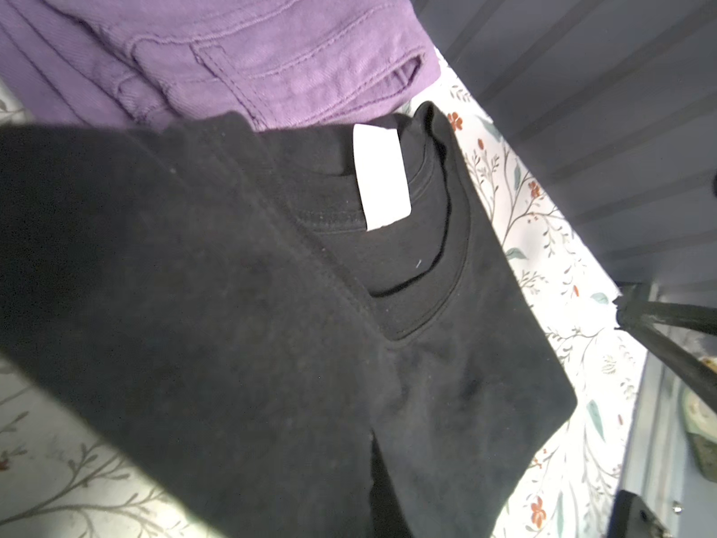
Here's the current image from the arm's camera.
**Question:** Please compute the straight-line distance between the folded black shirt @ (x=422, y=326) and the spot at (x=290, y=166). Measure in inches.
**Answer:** About 4.5 in.

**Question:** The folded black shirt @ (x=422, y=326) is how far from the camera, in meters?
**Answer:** About 0.181 m.

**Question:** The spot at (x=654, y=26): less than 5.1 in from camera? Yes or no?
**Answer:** No.

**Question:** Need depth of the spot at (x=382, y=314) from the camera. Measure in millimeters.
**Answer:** About 167 mm.

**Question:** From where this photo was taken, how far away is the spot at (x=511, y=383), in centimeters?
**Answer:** About 21.0 cm.

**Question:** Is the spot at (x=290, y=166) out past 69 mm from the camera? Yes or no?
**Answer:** Yes.

